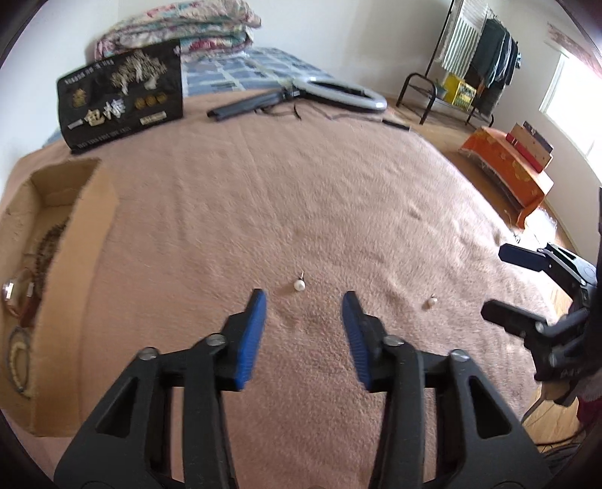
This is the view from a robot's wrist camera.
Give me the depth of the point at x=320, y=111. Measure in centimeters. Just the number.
41.6
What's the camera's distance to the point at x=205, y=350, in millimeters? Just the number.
69
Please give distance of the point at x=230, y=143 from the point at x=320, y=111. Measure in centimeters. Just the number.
21.7
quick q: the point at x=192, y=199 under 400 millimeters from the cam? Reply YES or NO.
YES
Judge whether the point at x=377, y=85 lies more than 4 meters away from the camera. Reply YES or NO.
NO
